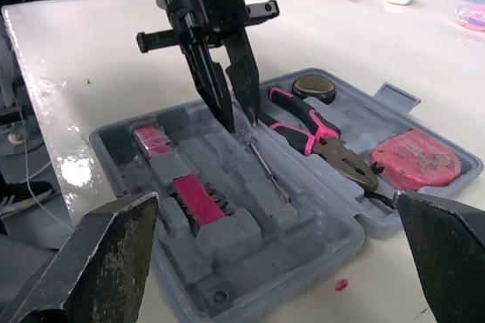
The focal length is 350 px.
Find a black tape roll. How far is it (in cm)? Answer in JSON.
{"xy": [317, 87], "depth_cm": 34.2}
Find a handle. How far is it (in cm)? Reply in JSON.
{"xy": [319, 127], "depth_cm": 28.8}
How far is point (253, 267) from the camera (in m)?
0.20
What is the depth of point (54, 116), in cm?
35.1
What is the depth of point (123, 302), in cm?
7.5
